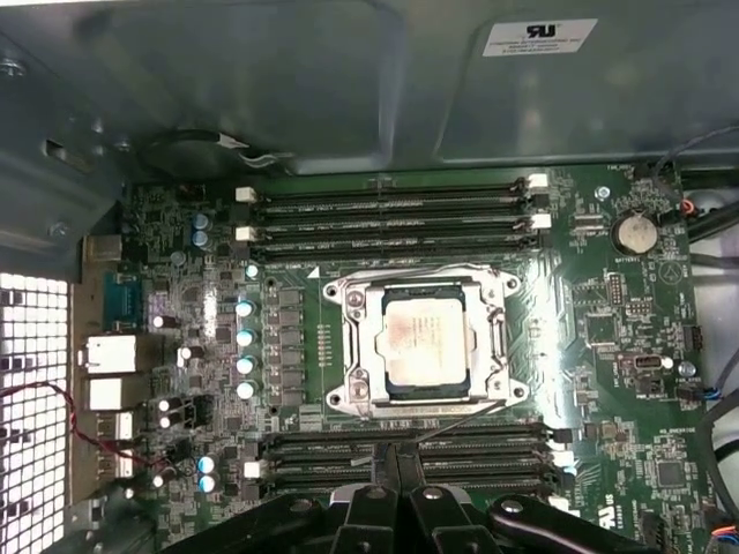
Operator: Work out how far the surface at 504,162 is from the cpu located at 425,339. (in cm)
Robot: ~10.3 centimeters
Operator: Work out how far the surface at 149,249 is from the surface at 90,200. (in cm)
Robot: ~6.3 centimeters
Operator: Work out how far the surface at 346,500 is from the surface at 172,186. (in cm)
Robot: ~20.1 centimeters
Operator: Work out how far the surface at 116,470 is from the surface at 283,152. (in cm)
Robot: ~17.5 centimeters
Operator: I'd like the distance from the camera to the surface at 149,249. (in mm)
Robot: 246 millimeters or so.
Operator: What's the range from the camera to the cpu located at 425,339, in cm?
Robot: 23.1 centimeters.
